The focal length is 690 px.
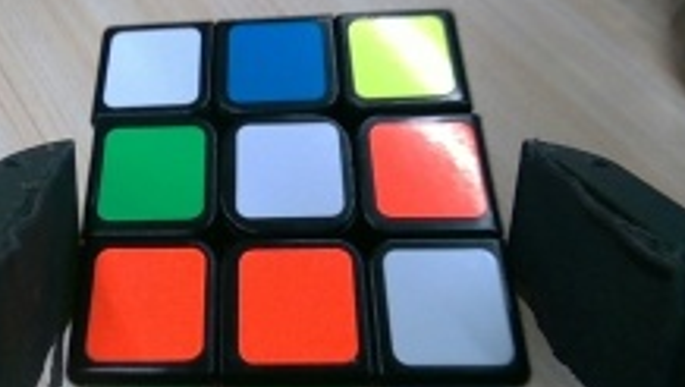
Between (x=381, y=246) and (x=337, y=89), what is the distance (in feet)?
0.070

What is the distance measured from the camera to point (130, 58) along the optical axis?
9.0 cm

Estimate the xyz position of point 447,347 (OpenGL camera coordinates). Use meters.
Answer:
(0.012, -0.018, -0.084)

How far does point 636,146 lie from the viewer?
0.552 ft

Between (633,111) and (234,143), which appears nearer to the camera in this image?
(234,143)

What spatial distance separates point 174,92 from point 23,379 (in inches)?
1.57

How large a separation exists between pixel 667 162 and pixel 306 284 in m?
0.120

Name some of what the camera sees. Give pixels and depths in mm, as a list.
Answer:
- cube (293, 190): 80 mm

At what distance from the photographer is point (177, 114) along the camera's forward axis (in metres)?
0.087

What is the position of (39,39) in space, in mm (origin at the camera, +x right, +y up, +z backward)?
(-80, 41, -168)

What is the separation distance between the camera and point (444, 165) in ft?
0.274

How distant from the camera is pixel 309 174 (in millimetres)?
81

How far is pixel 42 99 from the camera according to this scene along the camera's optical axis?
0.160 meters

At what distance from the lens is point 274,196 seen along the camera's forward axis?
80mm

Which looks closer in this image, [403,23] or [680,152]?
[403,23]

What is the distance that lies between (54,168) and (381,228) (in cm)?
3.9

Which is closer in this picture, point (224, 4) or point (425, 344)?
point (425, 344)

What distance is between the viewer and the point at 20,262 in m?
0.065
